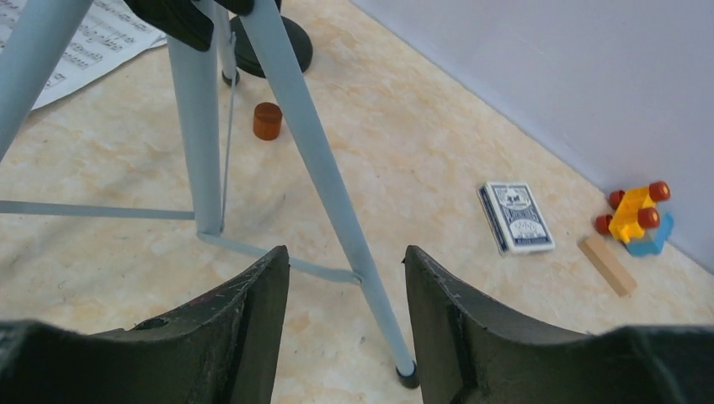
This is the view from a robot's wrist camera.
Say the depth of pixel x=236, y=49. Answer in cm. Roughly is fine. Format: JSON
Answer: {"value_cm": 43}
depth of pixel x=33, y=118
Answer in cm. Roughly is fine. Format: JSON
Answer: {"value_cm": 33}
Pixel x=38, y=103 is it farther from camera than pixel x=590, y=45? Format: JSON
Answer: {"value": false}
If I drew a straight line from pixel x=313, y=190 to pixel x=590, y=45, how long would it be? Answer in cm. Roughly is fine. Format: JSON
Answer: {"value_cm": 40}
which one is more distant pixel x=444, y=292 or pixel x=313, y=190
Format: JSON
Answer: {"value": "pixel x=313, y=190"}
From this vantage point, how far off is pixel x=281, y=296? Answer in cm. Roughly is fine. Format: JSON
Answer: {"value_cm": 13}
In three-dimensional space, how far apart are pixel x=38, y=103 and pixel x=281, y=296? Answer in cm. Roughly is fine. Format: JSON
Answer: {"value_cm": 36}
